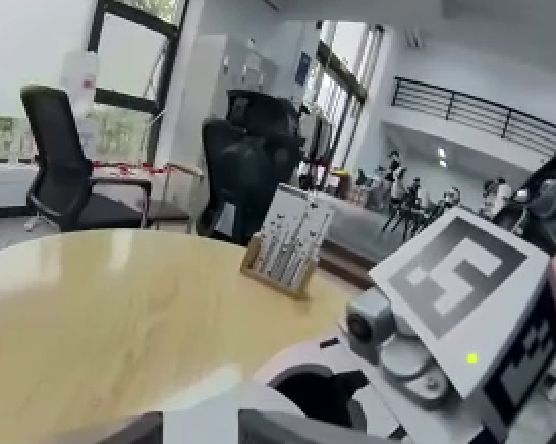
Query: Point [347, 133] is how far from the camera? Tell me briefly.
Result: It's 6.66 m away.
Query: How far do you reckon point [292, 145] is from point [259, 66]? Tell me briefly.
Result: Best guess: 2.36 m.
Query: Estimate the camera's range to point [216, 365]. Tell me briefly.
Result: The depth is 0.26 m.
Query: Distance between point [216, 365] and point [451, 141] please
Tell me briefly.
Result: They're about 6.87 m apart.
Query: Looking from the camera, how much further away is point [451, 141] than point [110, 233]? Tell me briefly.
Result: Close to 5.50 m.
